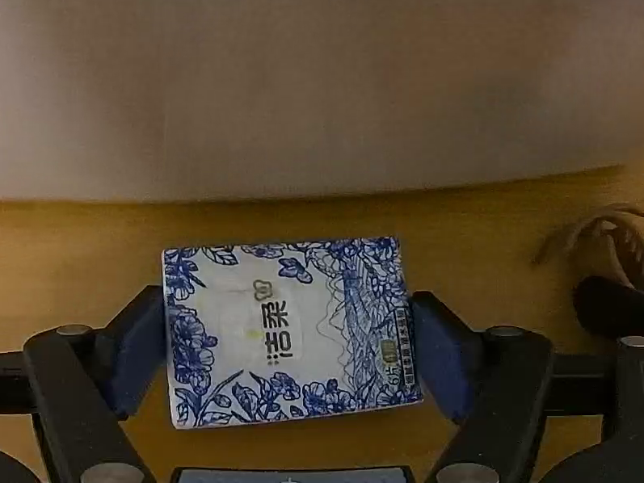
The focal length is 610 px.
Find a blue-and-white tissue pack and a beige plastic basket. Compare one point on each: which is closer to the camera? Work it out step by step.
Blue-and-white tissue pack: at (283, 334), depth ≈ 13.0 cm
Beige plastic basket: at (262, 81), depth ≈ 10.1 cm
Depths: 10.1 < 13.0
Closer: beige plastic basket
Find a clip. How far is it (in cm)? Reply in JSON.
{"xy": [612, 249], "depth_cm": 17.3}
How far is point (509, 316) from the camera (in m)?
0.17
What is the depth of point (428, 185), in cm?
17.3
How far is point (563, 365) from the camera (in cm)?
9.0
